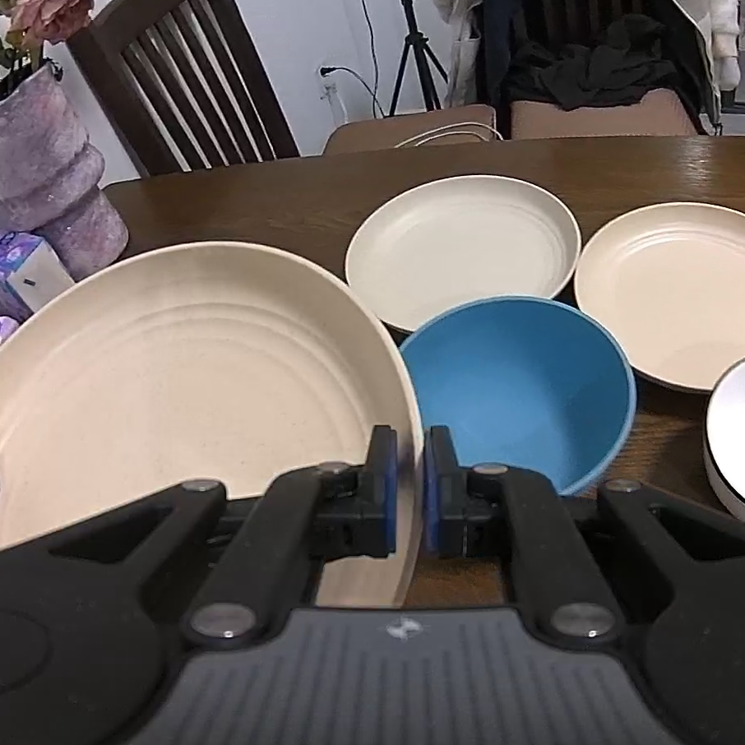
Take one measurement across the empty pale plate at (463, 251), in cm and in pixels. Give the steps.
Actual size ~ 20.1 cm
Edges: (346, 273), (575, 220)
Size in pixels = sqrt((575 - 346)**2 + (273 - 220)**2) = 235 px
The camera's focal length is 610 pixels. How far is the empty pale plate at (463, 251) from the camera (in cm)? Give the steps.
Depth = focal length * actual size / size in pixels = 610 * 20.1 / 235 = 52.2 cm
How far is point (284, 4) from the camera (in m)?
1.36
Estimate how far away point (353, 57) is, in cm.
172.2
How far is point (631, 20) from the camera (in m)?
1.16
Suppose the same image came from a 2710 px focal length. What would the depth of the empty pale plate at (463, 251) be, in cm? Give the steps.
Depth = focal length * actual size / size in pixels = 2710 * 20.1 / 235 = 231.8 cm
